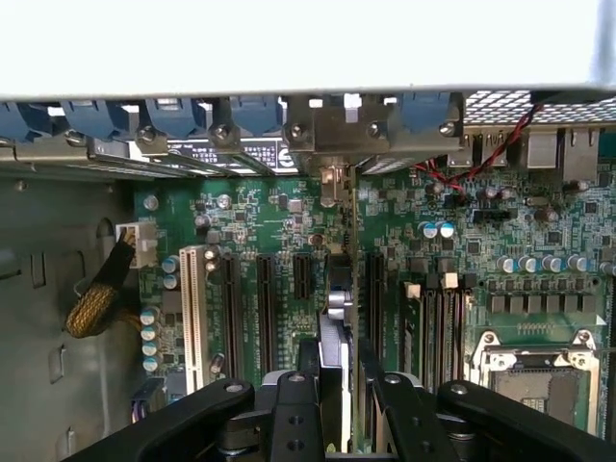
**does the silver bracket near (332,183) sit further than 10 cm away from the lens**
Yes

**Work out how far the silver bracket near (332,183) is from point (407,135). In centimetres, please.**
roughly 9.4 cm

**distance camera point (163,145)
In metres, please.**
Roughly 0.104 m from the viewpoint.

